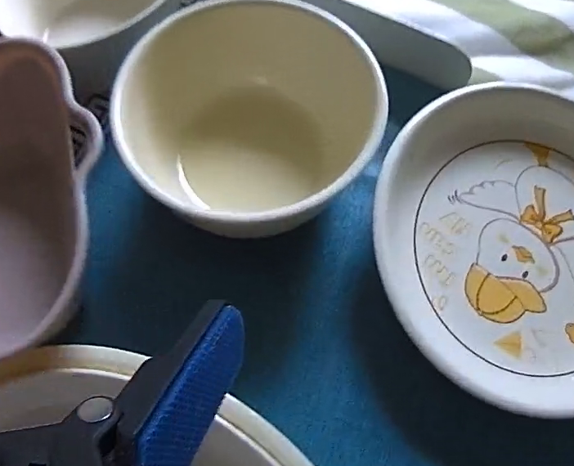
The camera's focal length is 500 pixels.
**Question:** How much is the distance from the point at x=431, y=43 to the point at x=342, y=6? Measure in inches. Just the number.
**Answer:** 2.4

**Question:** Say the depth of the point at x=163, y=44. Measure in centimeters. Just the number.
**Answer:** 24.5

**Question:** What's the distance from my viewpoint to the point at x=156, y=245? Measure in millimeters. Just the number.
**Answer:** 264

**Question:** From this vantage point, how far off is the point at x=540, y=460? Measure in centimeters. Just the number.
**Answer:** 22.3

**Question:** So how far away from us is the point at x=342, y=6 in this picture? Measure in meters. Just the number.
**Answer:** 0.289

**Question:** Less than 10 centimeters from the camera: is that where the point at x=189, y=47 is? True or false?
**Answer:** False

